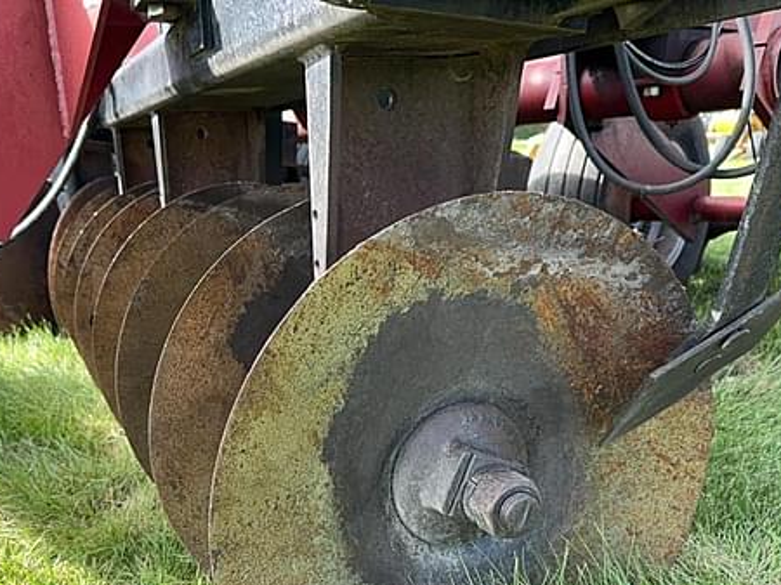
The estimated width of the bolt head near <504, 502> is 7 centimeters.
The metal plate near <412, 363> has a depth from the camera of 151 centimeters.
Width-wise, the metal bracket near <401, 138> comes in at 28 centimeters.
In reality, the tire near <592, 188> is 30 centimeters wide.
